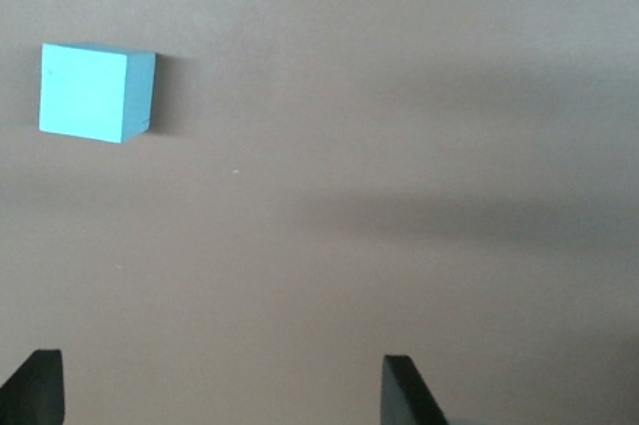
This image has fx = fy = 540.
- Is the light blue matte cube located at 95,87 rightward of where the gripper currently is?
= Nope
- Teleop check — nudging the hand 10 cm forward, would it still be short of the light blue matte cube located at 95,87?
= Yep
- Up-down offset from the TCP line to the light blue matte cube located at 95,87, per the wrist camera? Use cm. No need to be exact.
= up by 10
